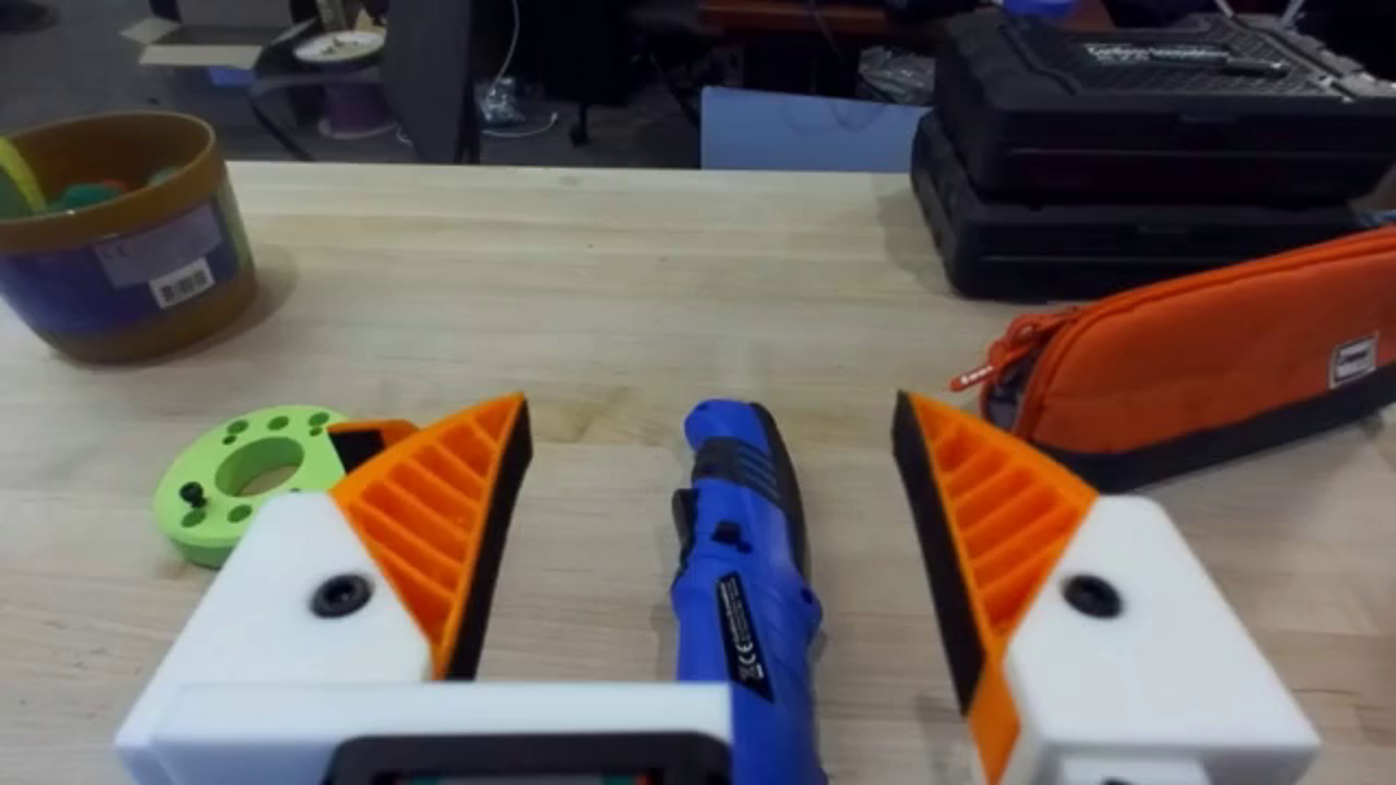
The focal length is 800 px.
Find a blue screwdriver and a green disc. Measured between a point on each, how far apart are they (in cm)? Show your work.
Blue screwdriver: pixel (742, 578), depth ≈ 29.2 cm
Green disc: pixel (249, 472), depth ≈ 38.2 cm
Offset in the image plane ≈ 23.4 cm
Depth offset = 38.2 − 29.2 = 9.0 cm
Distance = √(offset in the image plane² + depth offset²) = √(23.4² + 9.0²) = 25.1 cm
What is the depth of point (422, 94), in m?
1.339
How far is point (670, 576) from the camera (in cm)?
34.3
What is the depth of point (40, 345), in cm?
46.9
